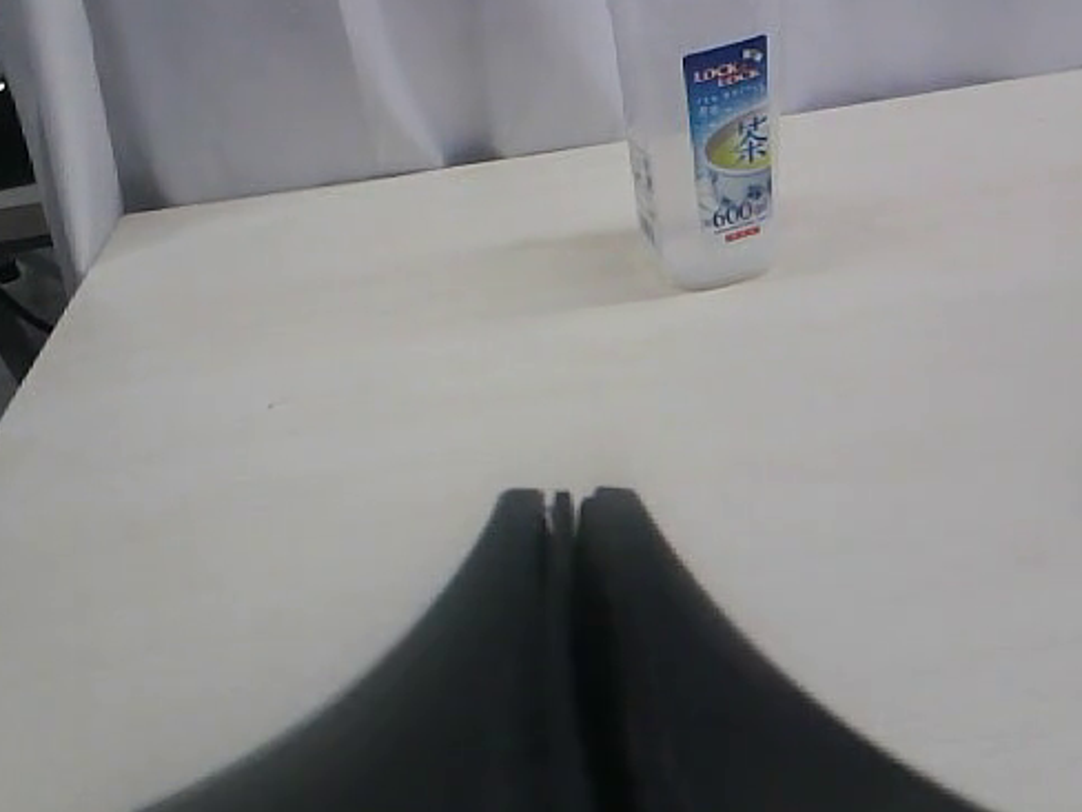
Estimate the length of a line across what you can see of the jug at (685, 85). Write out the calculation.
True size ≈ 6.9 cm
Opposite edges: (621, 85), (779, 85)
Size in the image = 779 - 621 = 158 px
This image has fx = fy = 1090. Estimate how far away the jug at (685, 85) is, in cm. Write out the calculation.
Depth = focal length · true size / size in the image = 1090 · 6.9 / 158 = 47.6 cm
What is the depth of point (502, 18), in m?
0.630
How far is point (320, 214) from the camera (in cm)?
64.7
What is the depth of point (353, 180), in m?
0.677
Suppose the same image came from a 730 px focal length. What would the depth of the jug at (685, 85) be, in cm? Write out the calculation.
Depth = focal length · true size / size in the image = 730 · 6.9 / 158 = 31.9 cm
